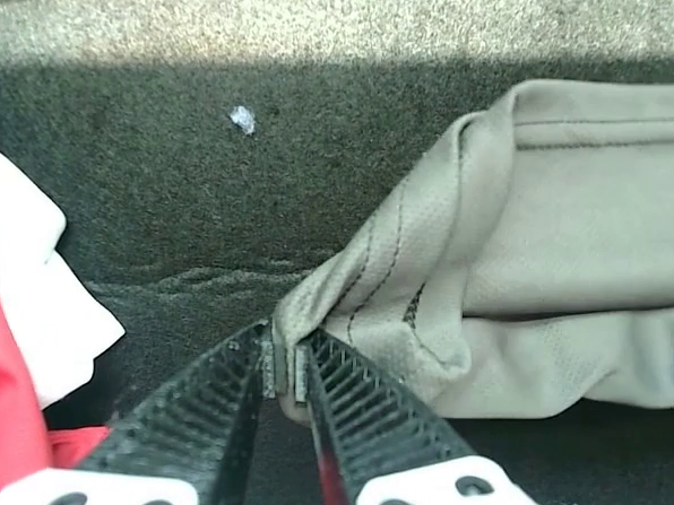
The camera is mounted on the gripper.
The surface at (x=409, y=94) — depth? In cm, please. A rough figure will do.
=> It's roughly 18 cm from the lens.
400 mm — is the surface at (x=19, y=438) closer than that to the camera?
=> yes
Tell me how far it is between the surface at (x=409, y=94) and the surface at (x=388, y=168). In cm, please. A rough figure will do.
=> Roughly 3 cm in a straight line.
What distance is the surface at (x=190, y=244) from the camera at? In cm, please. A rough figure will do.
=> Estimated at 19 cm.
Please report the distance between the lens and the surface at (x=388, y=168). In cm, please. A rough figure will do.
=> It's about 19 cm away.
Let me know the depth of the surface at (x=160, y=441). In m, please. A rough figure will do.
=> That's 0.09 m.
